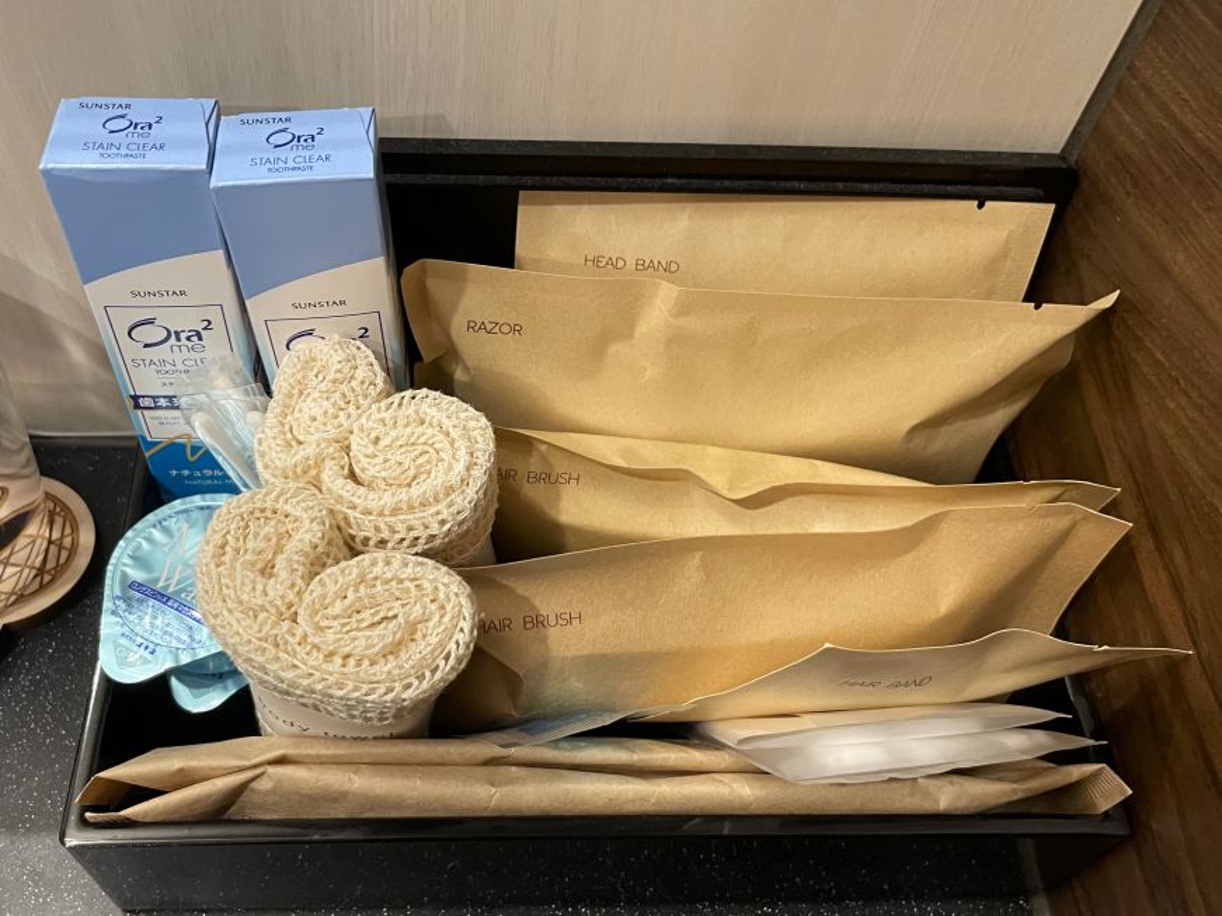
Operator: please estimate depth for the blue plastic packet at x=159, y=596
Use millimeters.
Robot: 437 mm.
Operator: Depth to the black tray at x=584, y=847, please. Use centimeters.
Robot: 41.7 cm.
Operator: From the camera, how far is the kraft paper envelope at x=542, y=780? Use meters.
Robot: 0.404 m.
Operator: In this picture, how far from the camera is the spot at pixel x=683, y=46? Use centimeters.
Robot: 41.7 cm.
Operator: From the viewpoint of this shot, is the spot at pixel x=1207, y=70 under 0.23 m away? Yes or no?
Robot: No.
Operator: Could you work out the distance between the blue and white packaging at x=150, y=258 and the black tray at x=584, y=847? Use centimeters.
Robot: 18.8 cm.
